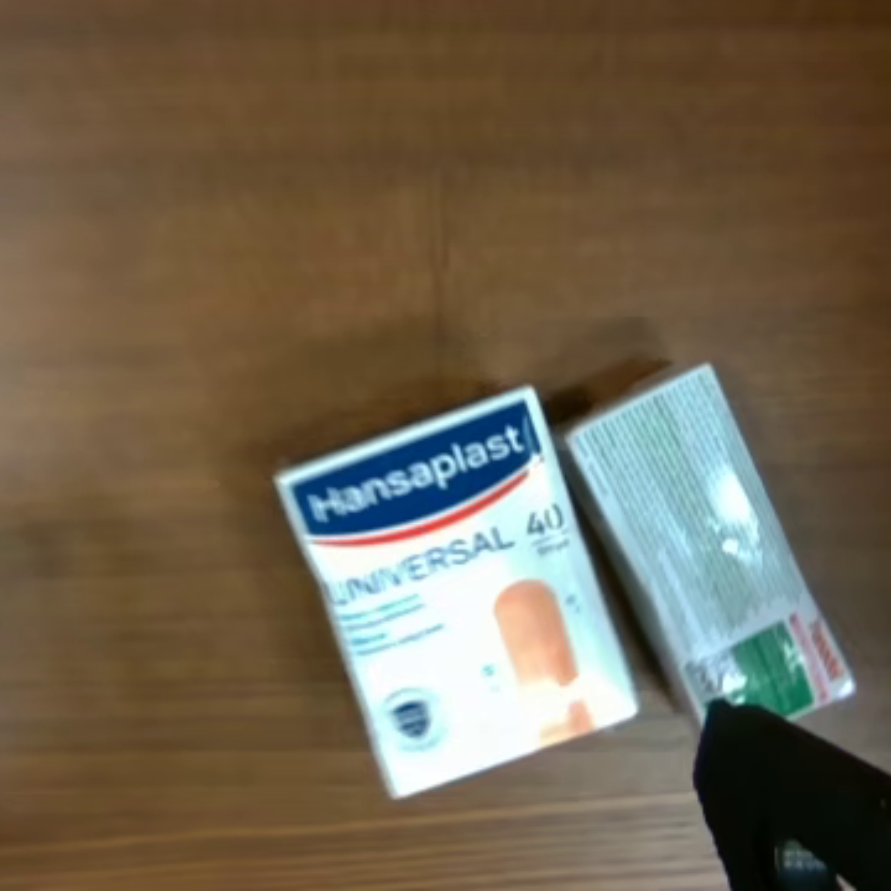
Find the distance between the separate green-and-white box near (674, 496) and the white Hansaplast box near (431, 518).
About 7.9 cm, straight-line.
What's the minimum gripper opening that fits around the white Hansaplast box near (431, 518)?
Looks like 7.7 cm.
